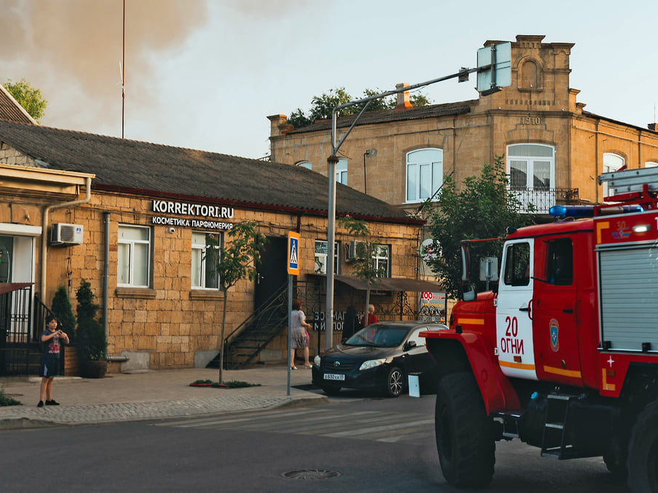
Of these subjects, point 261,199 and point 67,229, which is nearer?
point 67,229

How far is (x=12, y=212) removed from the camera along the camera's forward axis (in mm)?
21247

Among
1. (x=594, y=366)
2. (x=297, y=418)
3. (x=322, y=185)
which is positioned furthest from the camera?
(x=322, y=185)

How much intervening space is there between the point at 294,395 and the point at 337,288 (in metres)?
10.5

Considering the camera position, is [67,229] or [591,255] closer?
[591,255]

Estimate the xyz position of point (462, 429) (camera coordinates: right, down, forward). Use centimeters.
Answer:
(133, 183, 900)

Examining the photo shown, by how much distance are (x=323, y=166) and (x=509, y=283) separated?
31459 millimetres

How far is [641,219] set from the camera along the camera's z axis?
24.5ft

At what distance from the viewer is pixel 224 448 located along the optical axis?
1133 cm

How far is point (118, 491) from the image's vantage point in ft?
27.8

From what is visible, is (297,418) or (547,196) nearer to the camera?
(297,418)

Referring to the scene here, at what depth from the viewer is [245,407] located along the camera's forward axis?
16762 mm

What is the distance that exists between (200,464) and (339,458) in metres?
1.60

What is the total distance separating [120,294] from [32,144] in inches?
196

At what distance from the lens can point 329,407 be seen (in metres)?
17.1

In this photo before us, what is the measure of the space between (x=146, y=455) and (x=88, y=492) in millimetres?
2416

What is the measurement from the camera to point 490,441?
902cm

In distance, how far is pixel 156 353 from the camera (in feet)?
77.5

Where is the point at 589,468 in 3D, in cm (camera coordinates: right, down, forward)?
(290, 248, 1003)

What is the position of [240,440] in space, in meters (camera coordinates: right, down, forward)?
(-1.20, 2.61, 12.21)

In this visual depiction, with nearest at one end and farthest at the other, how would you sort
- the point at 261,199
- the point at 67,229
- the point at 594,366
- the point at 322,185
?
1. the point at 594,366
2. the point at 67,229
3. the point at 261,199
4. the point at 322,185

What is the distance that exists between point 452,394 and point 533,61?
27.3 metres

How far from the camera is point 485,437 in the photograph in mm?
8999
